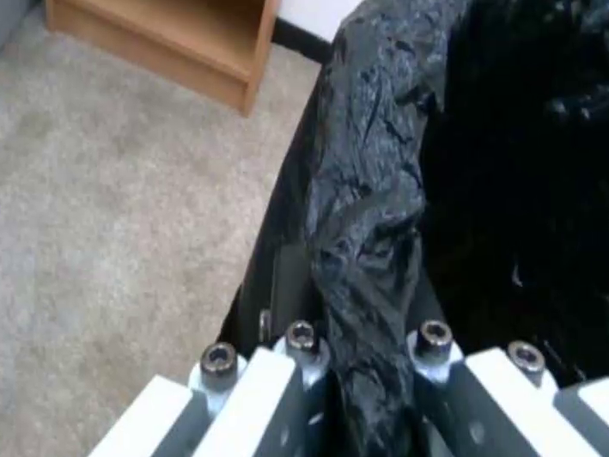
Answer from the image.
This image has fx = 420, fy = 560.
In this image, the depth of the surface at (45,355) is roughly 44 centimeters.
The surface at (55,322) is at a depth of 46 centimeters.
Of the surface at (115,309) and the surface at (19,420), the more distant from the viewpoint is the surface at (115,309).
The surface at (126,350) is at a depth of 47 centimeters.
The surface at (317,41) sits 107 centimeters from the camera.
